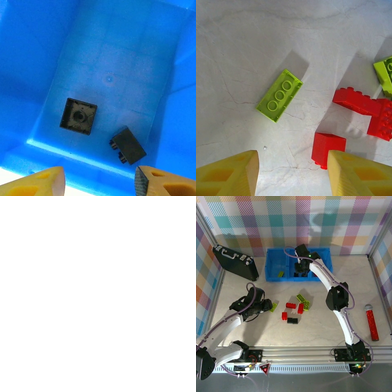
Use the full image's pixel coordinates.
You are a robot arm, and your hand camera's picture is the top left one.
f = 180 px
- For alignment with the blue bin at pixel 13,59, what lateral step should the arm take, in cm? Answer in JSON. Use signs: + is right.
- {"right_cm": -6.1}
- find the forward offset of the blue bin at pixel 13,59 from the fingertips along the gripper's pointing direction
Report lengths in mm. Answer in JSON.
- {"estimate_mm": 59}
